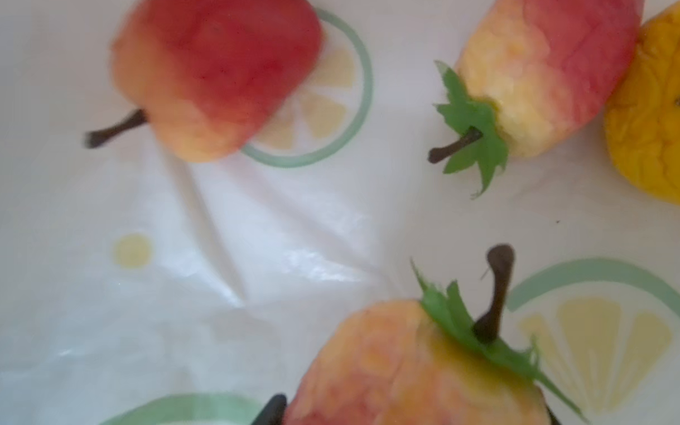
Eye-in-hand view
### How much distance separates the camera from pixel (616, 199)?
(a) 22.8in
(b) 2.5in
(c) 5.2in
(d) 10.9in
(c) 5.2in

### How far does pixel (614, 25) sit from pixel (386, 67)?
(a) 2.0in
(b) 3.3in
(b) 3.3in

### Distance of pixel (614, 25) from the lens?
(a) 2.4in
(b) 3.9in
(b) 3.9in

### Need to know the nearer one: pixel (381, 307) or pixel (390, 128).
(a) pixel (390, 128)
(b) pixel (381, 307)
(b) pixel (381, 307)

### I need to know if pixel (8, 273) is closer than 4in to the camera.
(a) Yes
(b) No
(b) No

